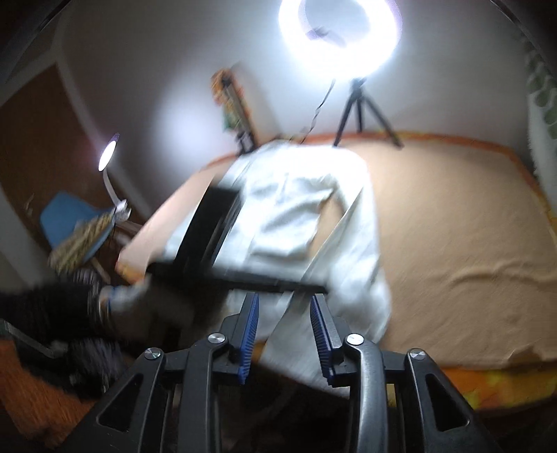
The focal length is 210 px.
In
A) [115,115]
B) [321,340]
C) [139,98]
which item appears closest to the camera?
[321,340]

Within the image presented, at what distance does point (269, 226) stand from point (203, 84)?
0.715 m

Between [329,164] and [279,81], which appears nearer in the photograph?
[329,164]

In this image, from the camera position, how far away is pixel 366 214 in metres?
0.283

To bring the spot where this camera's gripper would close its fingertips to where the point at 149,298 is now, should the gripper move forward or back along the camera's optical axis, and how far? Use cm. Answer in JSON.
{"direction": "forward", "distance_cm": 5.8}

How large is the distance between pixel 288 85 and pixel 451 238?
0.615 m

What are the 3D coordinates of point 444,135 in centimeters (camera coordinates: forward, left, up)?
(40.6, -44.2, 28.0)

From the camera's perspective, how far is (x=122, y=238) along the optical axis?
926 mm

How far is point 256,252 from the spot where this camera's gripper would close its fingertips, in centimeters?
19.2

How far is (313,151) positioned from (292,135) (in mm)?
212

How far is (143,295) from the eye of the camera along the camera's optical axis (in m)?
0.187

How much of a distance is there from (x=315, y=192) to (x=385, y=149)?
0.767ft

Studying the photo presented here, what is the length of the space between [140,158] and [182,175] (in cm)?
47.7

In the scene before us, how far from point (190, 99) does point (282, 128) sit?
1.452ft

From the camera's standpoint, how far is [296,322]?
21.6cm

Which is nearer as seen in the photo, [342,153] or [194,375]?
[194,375]

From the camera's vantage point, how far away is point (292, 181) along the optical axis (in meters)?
0.407

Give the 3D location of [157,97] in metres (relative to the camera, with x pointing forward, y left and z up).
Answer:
(0.757, 0.606, 0.697)

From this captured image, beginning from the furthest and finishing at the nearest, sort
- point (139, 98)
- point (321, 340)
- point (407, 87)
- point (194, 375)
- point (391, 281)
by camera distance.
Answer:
point (139, 98) → point (407, 87) → point (391, 281) → point (321, 340) → point (194, 375)

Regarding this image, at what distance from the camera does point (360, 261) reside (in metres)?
0.226

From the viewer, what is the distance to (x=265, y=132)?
0.728m

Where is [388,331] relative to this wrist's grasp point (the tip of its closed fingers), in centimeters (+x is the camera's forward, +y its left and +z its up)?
(5.7, -10.9, -5.8)

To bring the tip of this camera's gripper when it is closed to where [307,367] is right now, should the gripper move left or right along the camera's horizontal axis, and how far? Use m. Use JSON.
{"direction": "right", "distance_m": 0.025}

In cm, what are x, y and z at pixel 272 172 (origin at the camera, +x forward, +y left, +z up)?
(45.6, 1.8, 14.6)

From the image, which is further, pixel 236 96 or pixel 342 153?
pixel 236 96

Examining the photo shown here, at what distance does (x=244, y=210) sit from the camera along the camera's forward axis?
40.0 centimetres

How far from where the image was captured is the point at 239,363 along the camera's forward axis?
6.1cm
